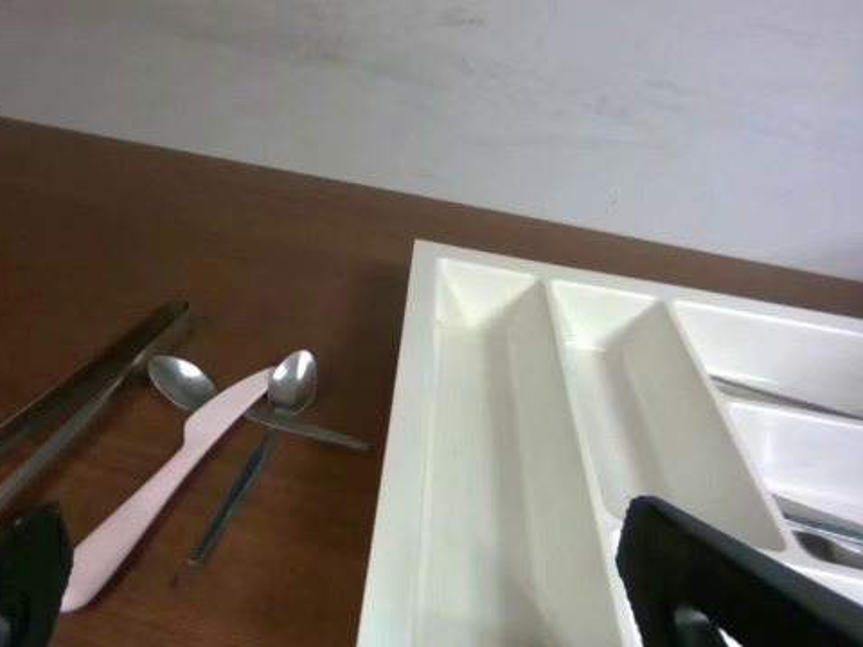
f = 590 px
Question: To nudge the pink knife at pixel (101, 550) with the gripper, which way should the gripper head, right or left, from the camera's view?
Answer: left

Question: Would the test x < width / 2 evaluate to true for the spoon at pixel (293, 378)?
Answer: yes

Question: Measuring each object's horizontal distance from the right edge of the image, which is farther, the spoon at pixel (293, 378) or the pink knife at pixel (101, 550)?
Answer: the pink knife

